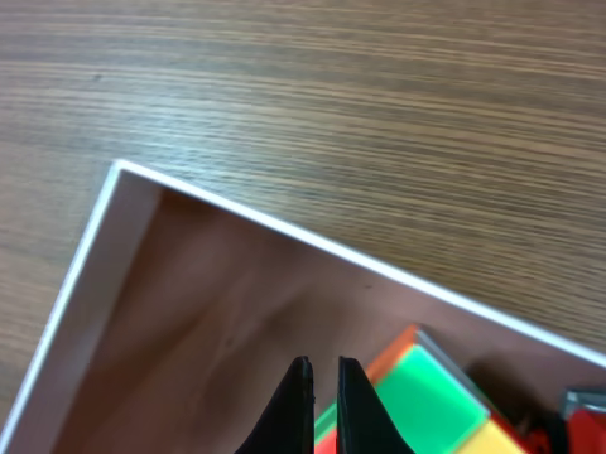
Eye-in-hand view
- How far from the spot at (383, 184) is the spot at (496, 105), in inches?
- 2.1 in
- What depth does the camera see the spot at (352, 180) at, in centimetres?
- 16.5 cm
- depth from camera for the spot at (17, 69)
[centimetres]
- 21.4 cm
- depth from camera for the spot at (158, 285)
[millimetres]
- 182 mm
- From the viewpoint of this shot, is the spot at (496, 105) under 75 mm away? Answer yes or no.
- No
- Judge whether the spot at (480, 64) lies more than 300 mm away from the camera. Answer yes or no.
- No
